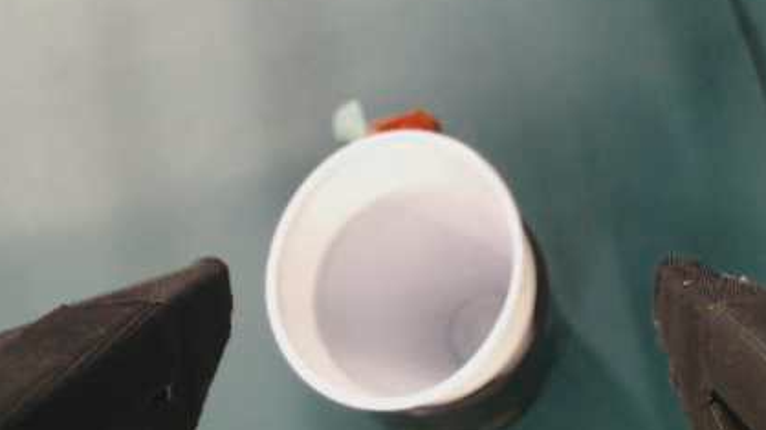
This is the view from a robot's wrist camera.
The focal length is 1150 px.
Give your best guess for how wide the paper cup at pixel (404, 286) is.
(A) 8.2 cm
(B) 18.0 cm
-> A
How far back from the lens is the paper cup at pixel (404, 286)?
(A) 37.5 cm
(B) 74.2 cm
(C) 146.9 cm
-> A
